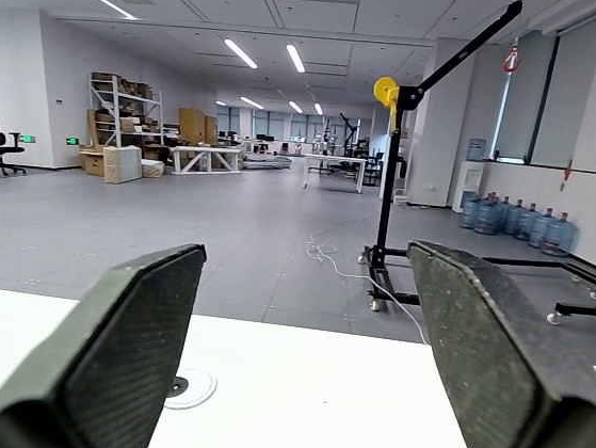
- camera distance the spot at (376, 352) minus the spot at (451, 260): 354 millimeters
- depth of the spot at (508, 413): 56 millimeters
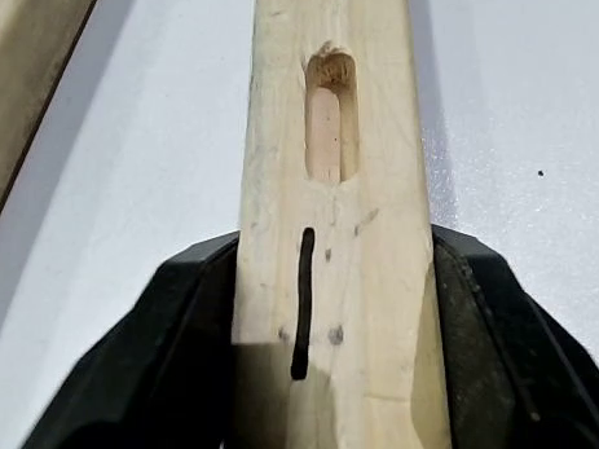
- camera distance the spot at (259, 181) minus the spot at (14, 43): -41 millimeters
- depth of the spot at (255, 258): 82 millimeters
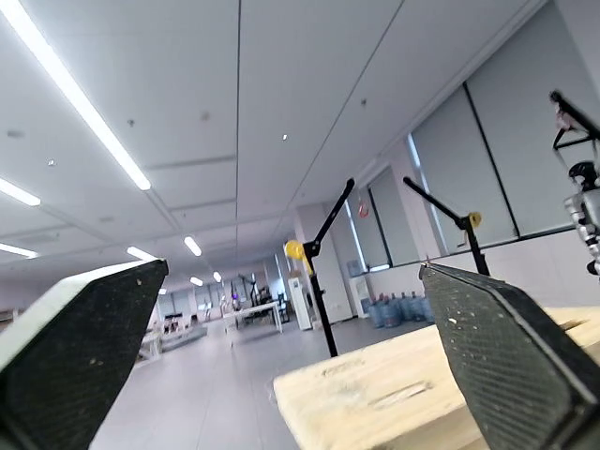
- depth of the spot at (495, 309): 61 millimeters
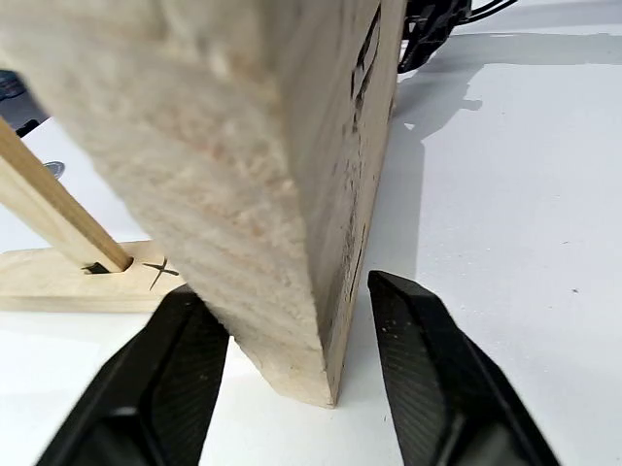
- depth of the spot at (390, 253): 173 millimeters
